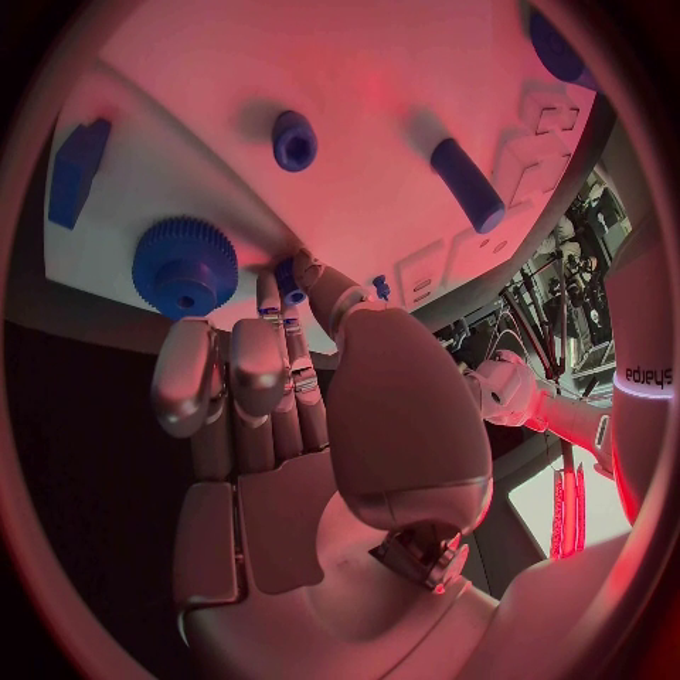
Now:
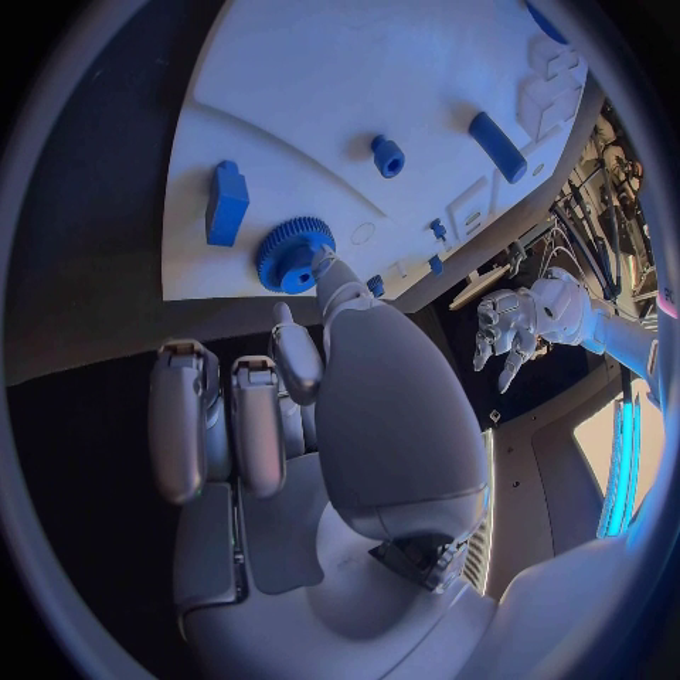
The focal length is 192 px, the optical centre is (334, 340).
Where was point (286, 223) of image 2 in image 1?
[170, 220]
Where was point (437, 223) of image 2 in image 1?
[381, 280]
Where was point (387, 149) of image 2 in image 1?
[289, 120]
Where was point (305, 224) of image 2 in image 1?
[194, 228]
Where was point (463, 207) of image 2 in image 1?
[414, 269]
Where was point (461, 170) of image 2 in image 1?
[416, 218]
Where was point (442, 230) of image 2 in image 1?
[386, 289]
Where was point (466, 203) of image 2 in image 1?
[417, 263]
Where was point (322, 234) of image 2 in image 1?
[209, 247]
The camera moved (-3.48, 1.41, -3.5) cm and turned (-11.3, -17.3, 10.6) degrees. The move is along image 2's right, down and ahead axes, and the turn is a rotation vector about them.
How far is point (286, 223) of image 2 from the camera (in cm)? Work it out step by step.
Same point in image 1: (170, 220)
Lens distortion: too large to triangulate
Depth ~ 11.0 cm
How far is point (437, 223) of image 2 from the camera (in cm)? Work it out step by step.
Same point in image 1: (381, 280)
Lens distortion: too large to triangulate
Depth ~ 18.2 cm
